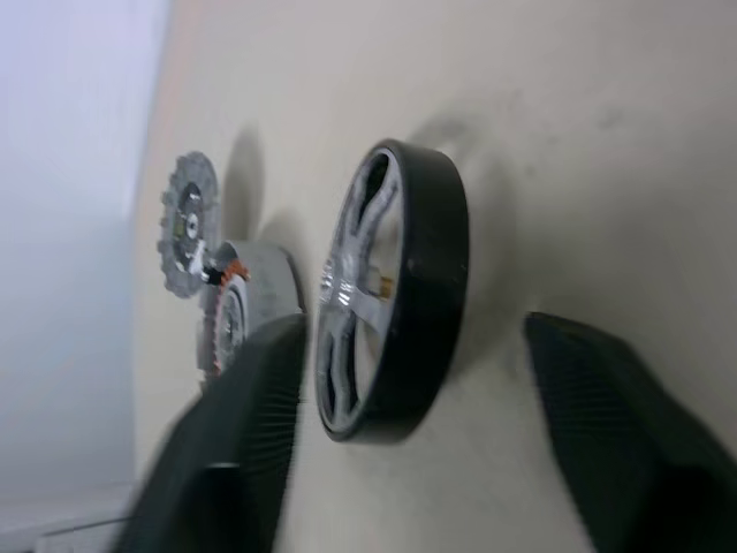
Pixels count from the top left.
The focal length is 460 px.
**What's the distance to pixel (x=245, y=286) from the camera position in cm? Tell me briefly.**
Seen from the camera, pixel (x=245, y=286) lies at a depth of 20.2 cm.

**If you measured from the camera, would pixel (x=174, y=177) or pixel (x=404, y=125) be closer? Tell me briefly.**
Of pixel (x=174, y=177) and pixel (x=404, y=125), the lower depth value goes to pixel (x=404, y=125).

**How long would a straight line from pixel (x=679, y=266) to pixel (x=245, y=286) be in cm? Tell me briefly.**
The vector from pixel (x=679, y=266) to pixel (x=245, y=286) has a length of 16.2 cm.

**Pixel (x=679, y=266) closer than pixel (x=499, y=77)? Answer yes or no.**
yes

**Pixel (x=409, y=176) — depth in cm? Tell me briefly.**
The range from the camera to pixel (x=409, y=176) is 10.0 cm.

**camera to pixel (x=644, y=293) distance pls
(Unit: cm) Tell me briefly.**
The depth of pixel (x=644, y=293) is 8.8 cm.

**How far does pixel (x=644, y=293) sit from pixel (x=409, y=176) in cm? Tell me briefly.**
A straight line from pixel (x=409, y=176) to pixel (x=644, y=293) would be 5.3 cm long.

